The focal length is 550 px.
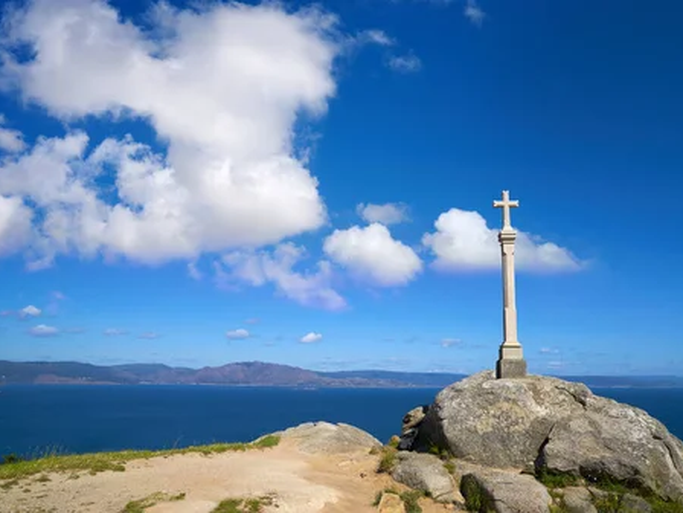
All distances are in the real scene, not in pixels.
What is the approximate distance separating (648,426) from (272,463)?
10.9 metres

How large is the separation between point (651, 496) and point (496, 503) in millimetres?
3897

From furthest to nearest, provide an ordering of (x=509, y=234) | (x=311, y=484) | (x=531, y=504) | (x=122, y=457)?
1. (x=509, y=234)
2. (x=122, y=457)
3. (x=311, y=484)
4. (x=531, y=504)

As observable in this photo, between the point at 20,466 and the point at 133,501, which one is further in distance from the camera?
the point at 20,466

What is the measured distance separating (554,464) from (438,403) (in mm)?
3975

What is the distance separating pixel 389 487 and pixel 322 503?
2.13 meters

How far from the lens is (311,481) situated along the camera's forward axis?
14.3m

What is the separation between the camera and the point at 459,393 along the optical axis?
16.5 m

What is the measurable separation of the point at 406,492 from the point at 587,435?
5050 millimetres

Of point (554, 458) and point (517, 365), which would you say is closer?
point (554, 458)

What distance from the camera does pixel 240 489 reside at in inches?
508

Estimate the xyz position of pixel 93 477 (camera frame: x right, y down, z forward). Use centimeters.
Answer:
(-608, 545, 1398)

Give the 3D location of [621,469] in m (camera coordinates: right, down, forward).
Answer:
(6.80, 5.18, 12.76)

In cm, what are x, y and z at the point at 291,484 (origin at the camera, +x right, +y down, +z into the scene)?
(-120, 564, 1360)

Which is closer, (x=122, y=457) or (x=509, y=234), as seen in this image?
(x=122, y=457)

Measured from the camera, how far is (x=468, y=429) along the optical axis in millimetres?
15253

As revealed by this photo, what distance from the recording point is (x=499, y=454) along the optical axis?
48.4ft

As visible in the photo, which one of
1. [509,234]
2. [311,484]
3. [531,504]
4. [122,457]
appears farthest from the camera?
[509,234]

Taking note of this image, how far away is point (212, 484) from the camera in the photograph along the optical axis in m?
13.4

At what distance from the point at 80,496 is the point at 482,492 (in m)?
8.81

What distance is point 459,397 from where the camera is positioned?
1622cm

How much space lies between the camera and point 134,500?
11919 millimetres

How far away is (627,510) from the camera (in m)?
11.6
